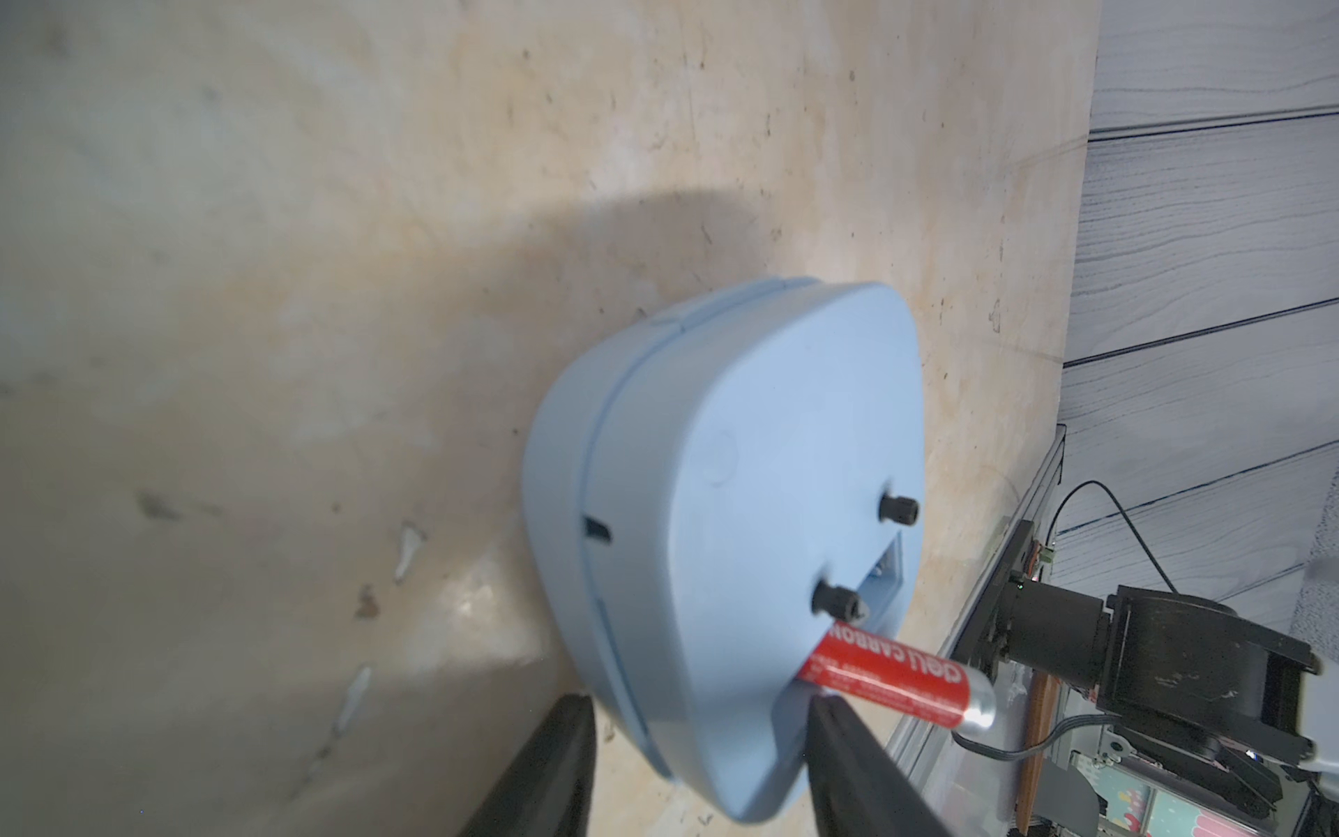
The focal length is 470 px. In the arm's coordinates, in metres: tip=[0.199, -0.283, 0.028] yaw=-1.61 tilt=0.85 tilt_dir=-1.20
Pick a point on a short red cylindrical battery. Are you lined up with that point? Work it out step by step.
Short red cylindrical battery: at (891, 677)
Where the gripper would land if it went straight down: (683, 706)
Offset right in the image ≈ 0.023 m
Offset up in the image ≈ 0.010 m
Image right, in the arm's axes = (cos(yaw), sin(yaw)) = (cos(-1.61), sin(-1.61)) = (-0.039, -0.999)
Image up, in the arm's axes = (-sin(yaw), cos(yaw)) = (0.999, -0.039)
Move = offset right × image right + offset up × image up = 0.023 × (-0.039, -0.999) + 0.010 × (0.999, -0.039) = (0.009, -0.023) m
Target = tip + move = (0.199, -0.283) + (0.009, -0.023) = (0.208, -0.306) m
Length of the move = √(0.009² + (-0.023)²) = 0.025 m
Lined up (within 0.02 m)? 0.025 ≥ 0.02, so no
